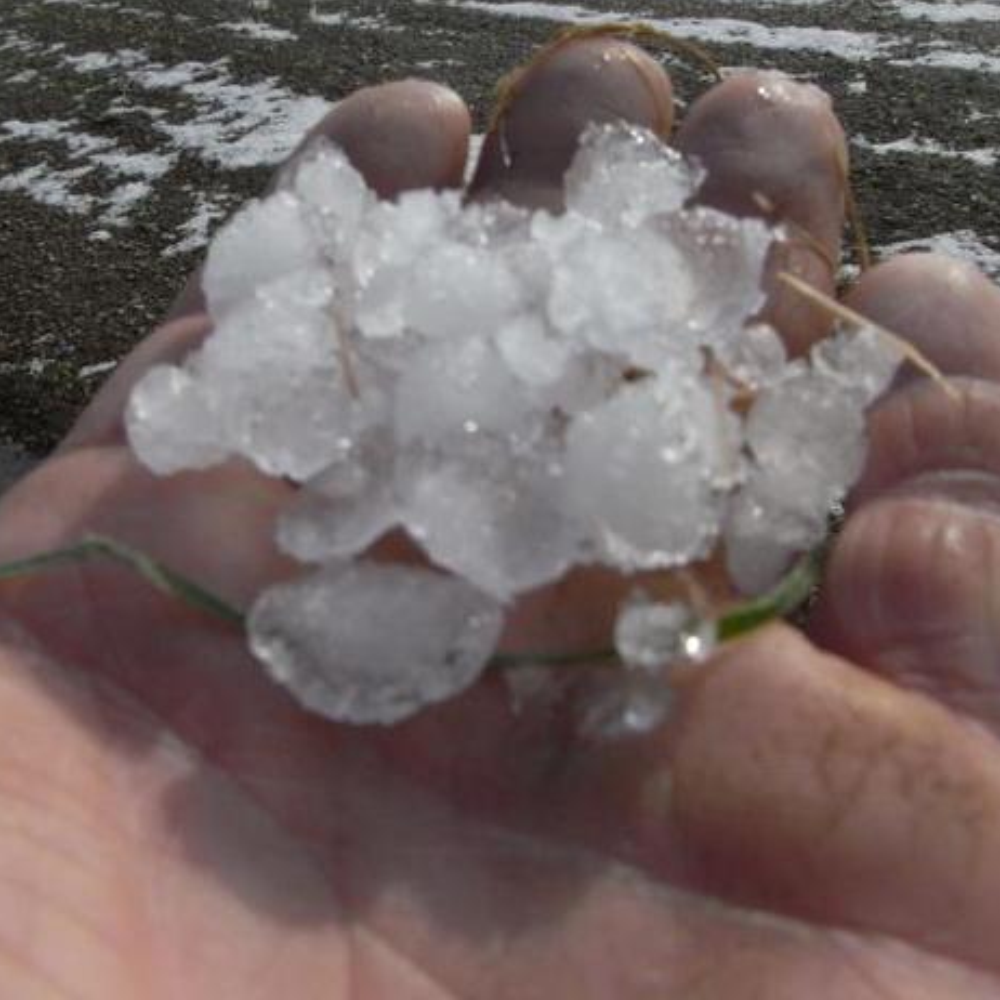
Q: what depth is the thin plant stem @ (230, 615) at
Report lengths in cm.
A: 15.2 cm
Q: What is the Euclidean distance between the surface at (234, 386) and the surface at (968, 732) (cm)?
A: 6.6 cm
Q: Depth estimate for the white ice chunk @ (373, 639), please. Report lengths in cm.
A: 14.9 cm
